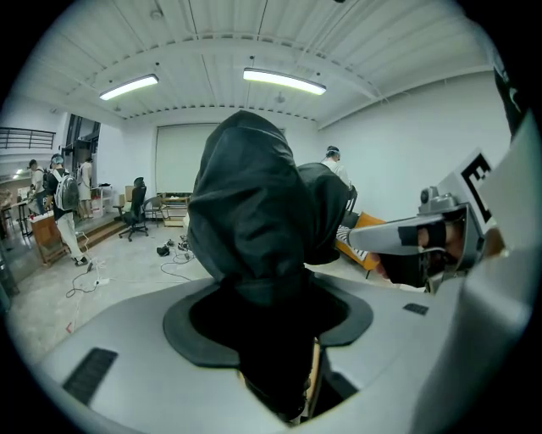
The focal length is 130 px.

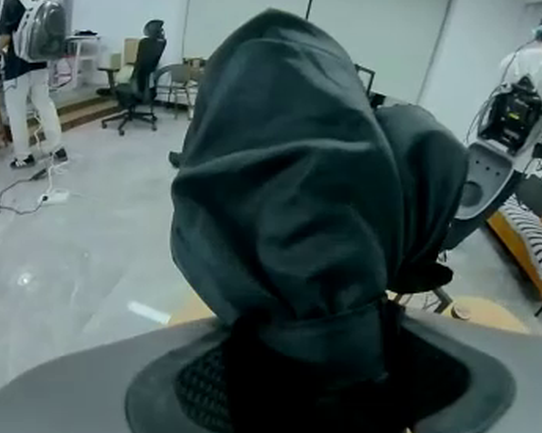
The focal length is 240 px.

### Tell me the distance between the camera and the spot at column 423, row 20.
1.99 m

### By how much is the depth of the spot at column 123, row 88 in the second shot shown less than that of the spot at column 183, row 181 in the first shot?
0.78 m

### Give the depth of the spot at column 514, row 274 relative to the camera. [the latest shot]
1.20 m

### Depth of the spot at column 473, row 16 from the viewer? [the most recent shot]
1.60 m

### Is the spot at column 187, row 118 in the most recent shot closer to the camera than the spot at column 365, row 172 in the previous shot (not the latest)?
no

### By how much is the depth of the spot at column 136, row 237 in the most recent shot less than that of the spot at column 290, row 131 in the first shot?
1.78 m

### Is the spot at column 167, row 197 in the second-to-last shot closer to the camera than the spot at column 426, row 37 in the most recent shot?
no

